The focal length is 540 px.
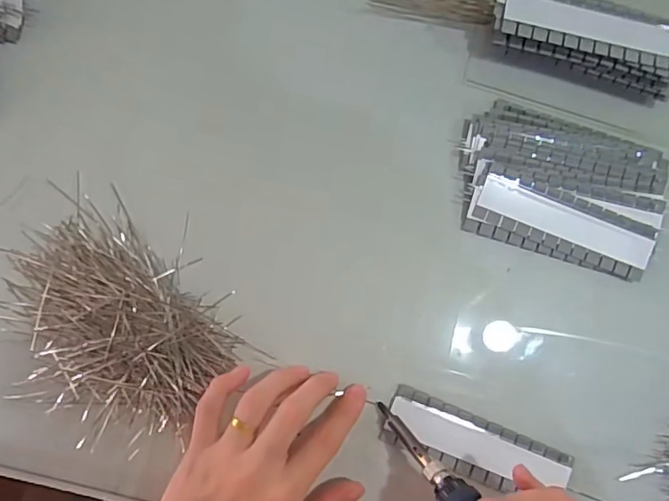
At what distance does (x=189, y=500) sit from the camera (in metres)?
0.308

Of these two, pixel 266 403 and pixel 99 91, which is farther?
pixel 99 91

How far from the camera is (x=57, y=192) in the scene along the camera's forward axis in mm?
370

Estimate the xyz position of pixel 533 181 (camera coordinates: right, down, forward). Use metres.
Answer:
(0.138, -0.047, 0.371)

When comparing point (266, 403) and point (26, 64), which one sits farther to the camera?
point (26, 64)

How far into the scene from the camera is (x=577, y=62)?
37.8cm

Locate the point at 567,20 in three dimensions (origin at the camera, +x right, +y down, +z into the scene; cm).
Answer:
(15.9, -15.5, 37.1)

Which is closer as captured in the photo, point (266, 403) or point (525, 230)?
point (266, 403)

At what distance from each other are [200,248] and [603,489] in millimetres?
317

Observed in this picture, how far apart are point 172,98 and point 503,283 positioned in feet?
0.882

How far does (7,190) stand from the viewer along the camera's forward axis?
0.371 metres

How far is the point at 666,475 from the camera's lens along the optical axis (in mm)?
345

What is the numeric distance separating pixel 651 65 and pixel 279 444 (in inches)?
13.72

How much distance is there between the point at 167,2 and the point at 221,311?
0.229m

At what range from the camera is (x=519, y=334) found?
1.211 feet

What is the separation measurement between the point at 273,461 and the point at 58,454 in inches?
5.57

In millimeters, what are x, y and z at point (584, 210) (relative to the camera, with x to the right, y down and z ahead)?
(175, -27, 371)

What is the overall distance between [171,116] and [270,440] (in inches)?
9.26

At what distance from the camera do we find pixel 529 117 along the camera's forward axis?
38.8 centimetres

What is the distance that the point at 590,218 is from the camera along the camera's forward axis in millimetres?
371

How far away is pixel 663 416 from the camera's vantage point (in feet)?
1.176
